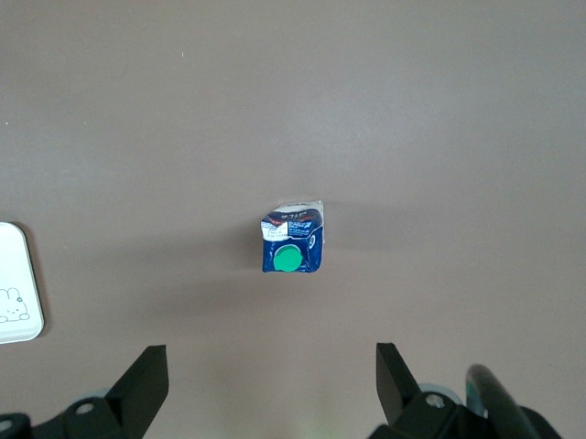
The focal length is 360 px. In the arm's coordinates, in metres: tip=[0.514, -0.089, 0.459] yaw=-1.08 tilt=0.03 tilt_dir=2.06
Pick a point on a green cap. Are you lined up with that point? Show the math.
Green cap: at (287, 258)
Going straight down, the gripper lands at: (290, 245)
Gap right in the picture ≈ -0.004 m
Gap up in the picture ≈ -0.015 m
Picture right, in the arm's axes = (cos(yaw), sin(yaw)) = (cos(-1.08), sin(-1.08)) = (0.471, -0.882)
Picture up, in the arm's axes = (-sin(yaw), cos(yaw)) = (0.882, 0.471)
Move = gap right · picture right + gap up · picture up = -0.004 · (0.471, -0.882) + (-0.015) · (0.882, 0.471) = (-0.015, -0.004) m
Target = tip + move = (0.514, -0.089) + (-0.015, -0.004) = (0.499, -0.093) m
Length of the move = √((-0.015)² + (-0.004)²) = 0.016 m
Lined up (within 0.02 m)? 0.016 < 0.02, so yes
